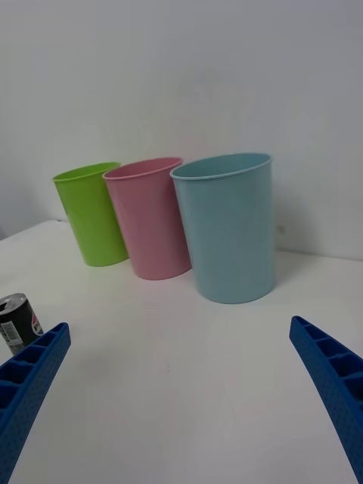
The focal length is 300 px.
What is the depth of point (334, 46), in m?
0.431
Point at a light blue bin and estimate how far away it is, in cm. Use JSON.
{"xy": [231, 228], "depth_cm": 44.3}
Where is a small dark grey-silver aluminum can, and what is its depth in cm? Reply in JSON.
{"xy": [18, 323], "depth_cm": 42.8}
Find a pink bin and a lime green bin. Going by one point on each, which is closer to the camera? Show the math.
Pink bin: pixel (150, 220), depth ≈ 56.6 cm
Lime green bin: pixel (92, 215), depth ≈ 67.5 cm
Depths: 56.6 < 67.5
Closer: pink bin
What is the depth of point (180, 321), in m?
0.492
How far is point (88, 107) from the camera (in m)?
0.786
